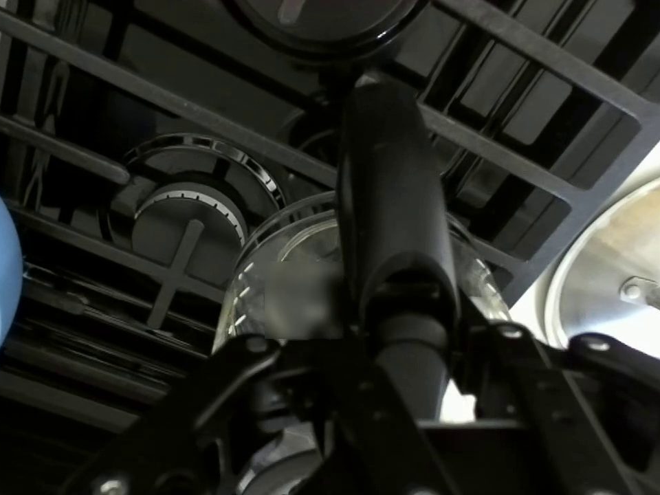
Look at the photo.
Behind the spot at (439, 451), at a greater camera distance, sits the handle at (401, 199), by 2.8 in.
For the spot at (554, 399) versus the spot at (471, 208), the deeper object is the spot at (471, 208).
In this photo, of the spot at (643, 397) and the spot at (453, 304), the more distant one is the spot at (453, 304).
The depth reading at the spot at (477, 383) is 5.2 in.
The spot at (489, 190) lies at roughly 12.7 in from the camera.
